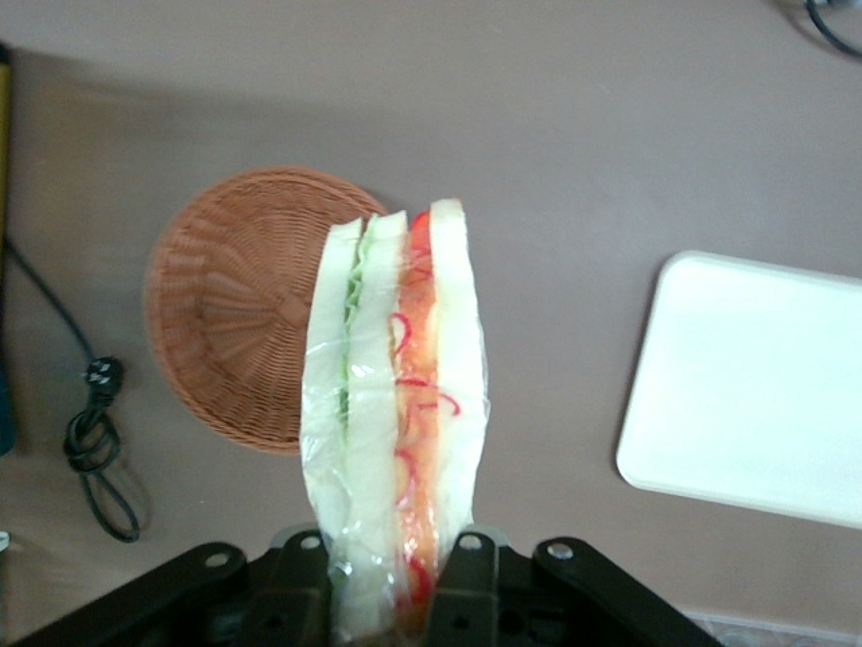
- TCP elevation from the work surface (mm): 417
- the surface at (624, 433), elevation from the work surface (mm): 0
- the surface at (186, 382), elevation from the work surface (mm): 49
